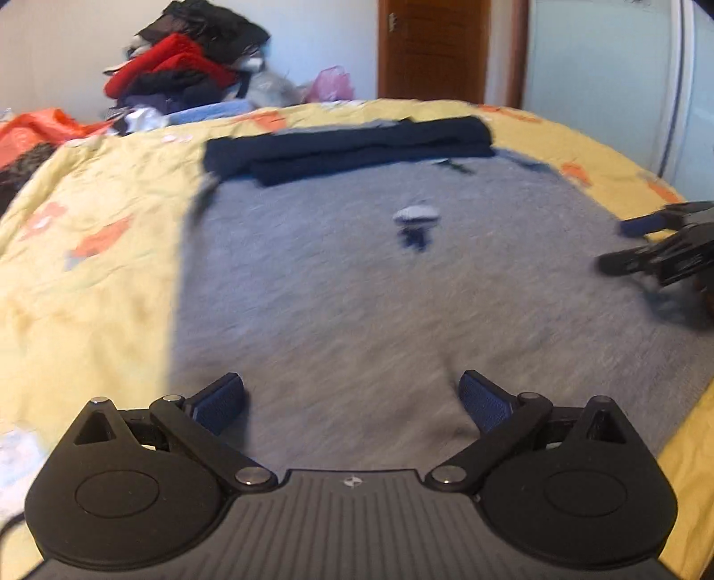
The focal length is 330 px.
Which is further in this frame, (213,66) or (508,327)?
(213,66)

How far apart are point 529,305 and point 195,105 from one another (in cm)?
161.9

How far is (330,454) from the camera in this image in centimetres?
11.9

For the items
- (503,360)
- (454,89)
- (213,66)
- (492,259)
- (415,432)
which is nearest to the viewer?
(415,432)

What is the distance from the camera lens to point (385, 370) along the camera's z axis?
0.488ft

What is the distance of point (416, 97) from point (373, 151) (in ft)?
7.253

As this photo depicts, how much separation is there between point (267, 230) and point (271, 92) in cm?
170.7

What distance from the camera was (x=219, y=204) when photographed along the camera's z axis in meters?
0.275

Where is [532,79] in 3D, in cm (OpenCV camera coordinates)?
(79.8, -96.3, 107.8)

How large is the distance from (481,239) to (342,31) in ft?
7.541

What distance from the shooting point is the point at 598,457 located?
53 millimetres

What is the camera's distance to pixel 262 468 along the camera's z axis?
0.203ft

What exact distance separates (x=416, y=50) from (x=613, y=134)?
1653 millimetres

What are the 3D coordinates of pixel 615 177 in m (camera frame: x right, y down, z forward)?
(0.431, -0.195, 0.392)

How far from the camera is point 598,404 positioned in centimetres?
7.6

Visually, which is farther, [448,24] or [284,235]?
[448,24]

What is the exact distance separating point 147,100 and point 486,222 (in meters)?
1.618

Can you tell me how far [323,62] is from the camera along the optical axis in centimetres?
184.4

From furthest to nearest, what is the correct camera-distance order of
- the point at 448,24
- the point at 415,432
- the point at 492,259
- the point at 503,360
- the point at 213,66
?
the point at 448,24, the point at 213,66, the point at 492,259, the point at 503,360, the point at 415,432

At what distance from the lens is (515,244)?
22.5 centimetres

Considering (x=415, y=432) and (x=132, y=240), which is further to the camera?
(x=132, y=240)

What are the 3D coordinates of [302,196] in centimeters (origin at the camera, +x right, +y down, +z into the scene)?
(-4.3, -8.7, 28.0)

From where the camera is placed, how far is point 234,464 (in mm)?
63
